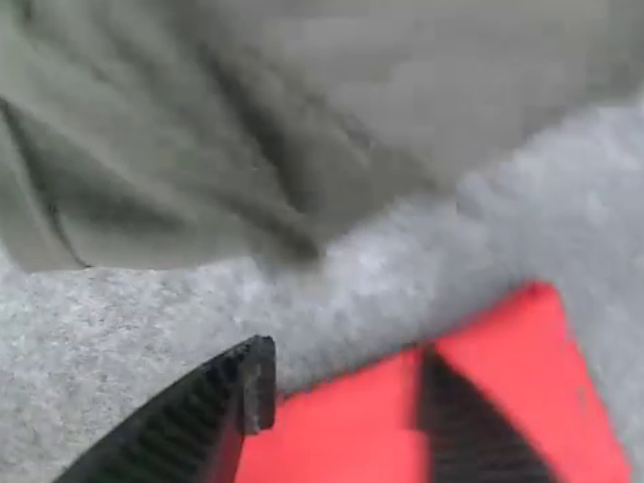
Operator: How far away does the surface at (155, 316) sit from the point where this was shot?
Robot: 22.6 cm.
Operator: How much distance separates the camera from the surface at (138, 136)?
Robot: 20.1 cm.
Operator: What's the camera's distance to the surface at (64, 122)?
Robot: 19.7 cm.
